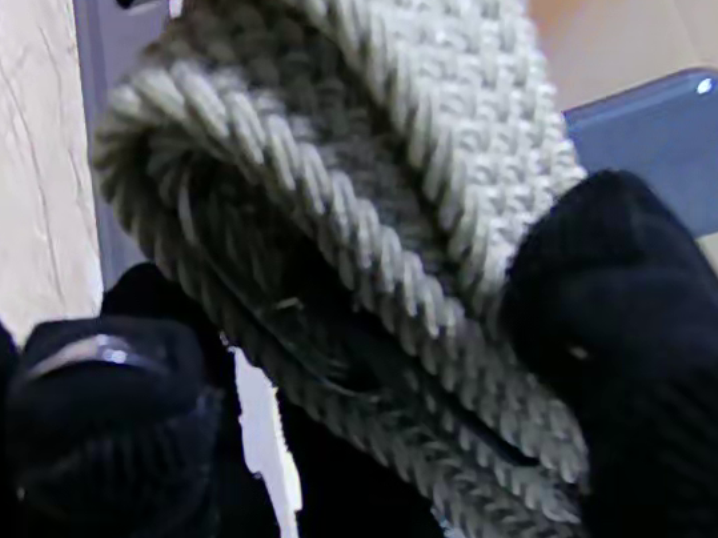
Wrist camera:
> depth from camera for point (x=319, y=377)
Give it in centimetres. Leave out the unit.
10.8
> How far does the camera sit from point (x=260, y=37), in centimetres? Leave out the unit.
8.6
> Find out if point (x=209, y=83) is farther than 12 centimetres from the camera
No
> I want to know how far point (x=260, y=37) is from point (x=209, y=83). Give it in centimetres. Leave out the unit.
0.8
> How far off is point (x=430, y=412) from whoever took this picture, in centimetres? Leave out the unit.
10.6
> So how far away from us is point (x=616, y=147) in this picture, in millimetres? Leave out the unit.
401
